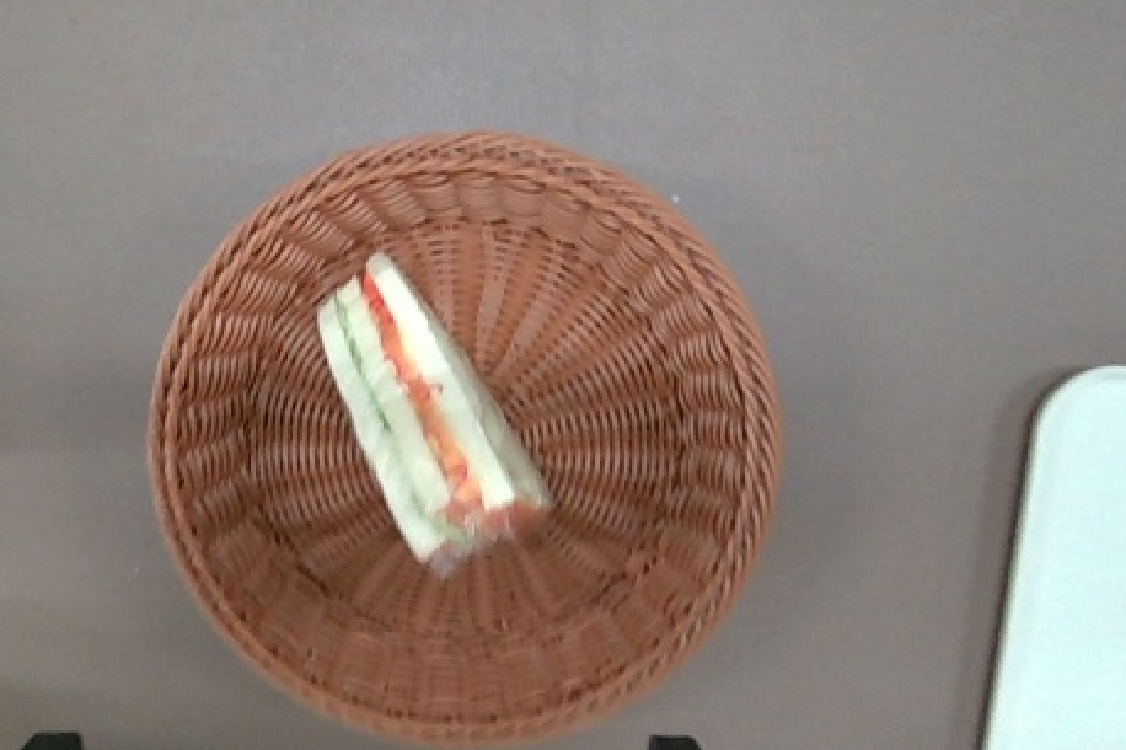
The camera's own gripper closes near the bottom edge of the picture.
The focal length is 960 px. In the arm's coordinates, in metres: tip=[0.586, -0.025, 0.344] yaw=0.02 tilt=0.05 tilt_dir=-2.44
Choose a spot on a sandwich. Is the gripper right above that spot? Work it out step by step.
Sandwich: pixel (424, 419)
Going straight down, the gripper lands at: (432, 465)
Gap right in the image ≈ -0.005 m
Gap up in the image ≈ 0.016 m
Image right, in the arm's axes = (cos(yaw), sin(yaw)) = (cos(0.02), sin(0.02)) = (1.000, 0.020)
Image up, in the arm's axes = (-sin(yaw), cos(yaw)) = (-0.020, 1.000)
Move = gap right × image right + gap up × image up = -0.005 × (1.000, 0.020) + 0.016 × (-0.020, 1.000) = (-0.005, 0.016) m
New position = tip + move = (0.586, -0.025) + (-0.005, 0.016) = (0.581, -0.009) m
Distance to move = √((-0.005)² + 0.016²) = 0.017 m
Lined up (within 0.02 m)? 0.017 < 0.02, so yes
